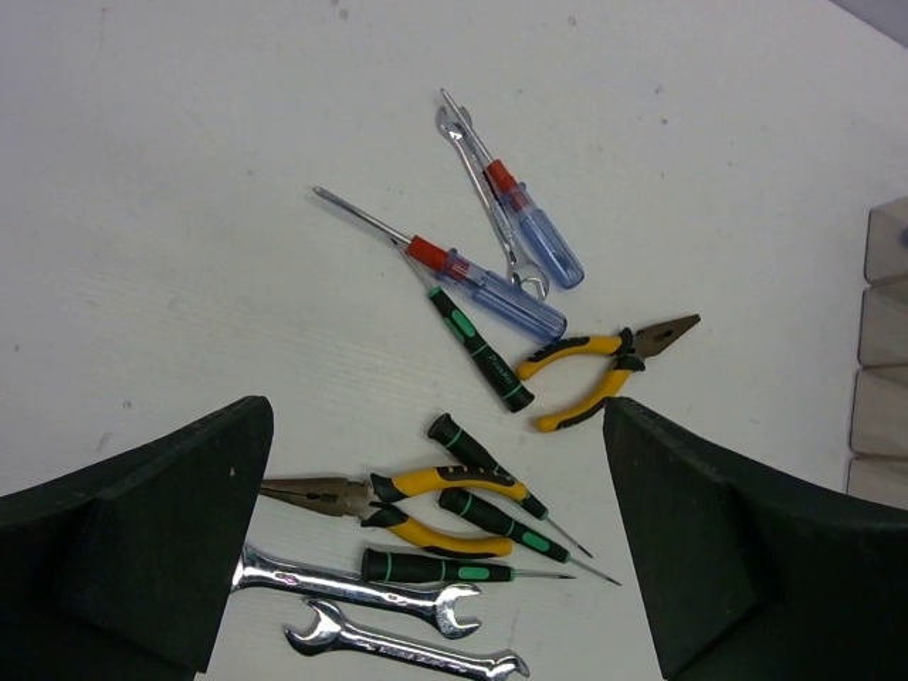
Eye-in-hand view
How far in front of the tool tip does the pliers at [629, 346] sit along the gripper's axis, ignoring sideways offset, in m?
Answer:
0.170 m
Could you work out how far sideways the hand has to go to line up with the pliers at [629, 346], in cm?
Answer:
Right: 12.9 cm
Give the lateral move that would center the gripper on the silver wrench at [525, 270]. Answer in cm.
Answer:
Right: 5.4 cm
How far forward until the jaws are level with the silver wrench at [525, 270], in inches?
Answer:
8.1 in
